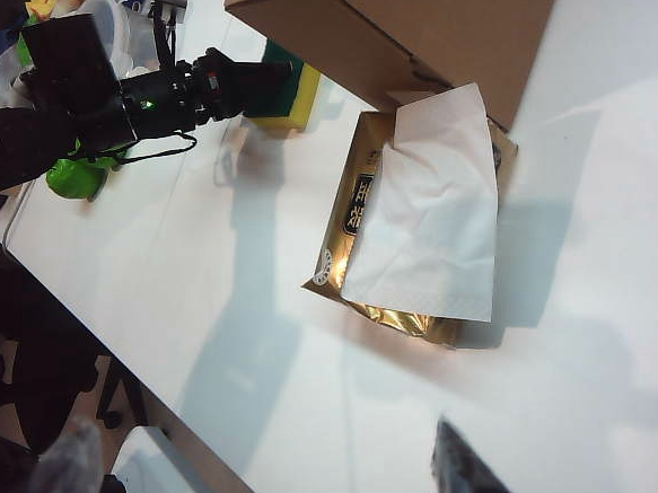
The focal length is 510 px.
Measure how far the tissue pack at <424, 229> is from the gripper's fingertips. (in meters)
The fingertips are 0.212 m from the tissue pack at <424, 229>.
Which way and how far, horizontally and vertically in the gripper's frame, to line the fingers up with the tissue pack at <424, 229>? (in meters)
The alignment correction needed for the tissue pack at <424, 229> in gripper coordinates is 0.066 m right and 0.072 m down.
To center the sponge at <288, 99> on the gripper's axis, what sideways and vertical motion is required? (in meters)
To center the sponge at <288, 99> on the tool axis, the gripper moves 0.027 m left and 0.068 m down.
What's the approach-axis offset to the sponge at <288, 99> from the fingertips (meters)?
About 0.411 m along the axis.
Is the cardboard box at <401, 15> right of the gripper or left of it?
Right, as far as I can tell.
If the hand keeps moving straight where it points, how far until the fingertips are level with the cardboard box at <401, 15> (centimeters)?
The cardboard box at <401, 15>: 20.9 cm.
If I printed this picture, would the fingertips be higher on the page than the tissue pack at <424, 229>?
No.
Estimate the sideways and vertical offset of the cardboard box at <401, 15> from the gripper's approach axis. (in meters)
In the gripper's own frame, pointing the fingers straight at the cardboard box at <401, 15> calls for a shift of 0.045 m right and 0.038 m up.
